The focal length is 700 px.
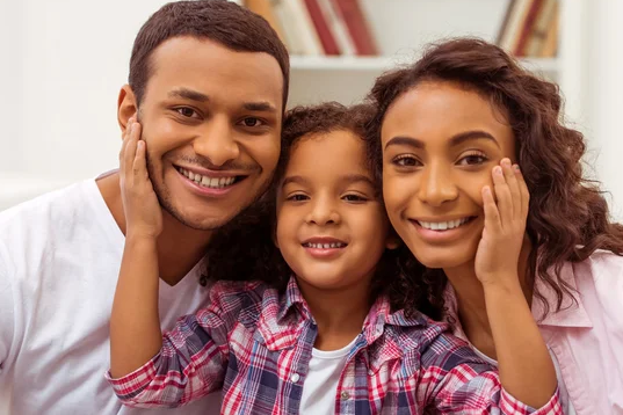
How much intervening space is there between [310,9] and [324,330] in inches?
57.3

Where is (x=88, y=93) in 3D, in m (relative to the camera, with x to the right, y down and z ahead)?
(-0.88, -0.45, 2.78)

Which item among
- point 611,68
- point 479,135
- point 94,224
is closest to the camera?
point 479,135

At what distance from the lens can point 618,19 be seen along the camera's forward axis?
2463 millimetres

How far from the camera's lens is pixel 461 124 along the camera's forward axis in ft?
3.82

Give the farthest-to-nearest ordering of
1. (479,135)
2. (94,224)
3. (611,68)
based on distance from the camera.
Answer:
1. (611,68)
2. (94,224)
3. (479,135)

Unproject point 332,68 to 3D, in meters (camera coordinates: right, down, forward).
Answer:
(0.08, -0.50, 2.56)

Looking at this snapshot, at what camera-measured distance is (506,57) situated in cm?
124

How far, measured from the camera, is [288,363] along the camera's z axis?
1306 millimetres

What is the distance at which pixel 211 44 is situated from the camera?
4.16 ft

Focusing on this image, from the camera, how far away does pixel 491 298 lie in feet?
3.77

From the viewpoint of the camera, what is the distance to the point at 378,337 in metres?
1.30

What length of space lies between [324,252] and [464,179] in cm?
29

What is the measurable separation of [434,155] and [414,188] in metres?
0.06

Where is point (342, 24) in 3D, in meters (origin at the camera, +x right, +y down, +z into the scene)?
(0.11, -0.66, 2.53)

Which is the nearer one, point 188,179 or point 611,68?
point 188,179

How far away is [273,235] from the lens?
56.9 inches

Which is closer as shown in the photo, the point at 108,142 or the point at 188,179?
the point at 188,179

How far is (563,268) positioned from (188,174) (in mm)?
709

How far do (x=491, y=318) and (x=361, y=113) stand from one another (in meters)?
0.48

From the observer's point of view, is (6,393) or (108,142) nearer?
(6,393)

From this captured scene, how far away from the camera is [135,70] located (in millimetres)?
1370

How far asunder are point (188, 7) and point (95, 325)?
2.07 ft
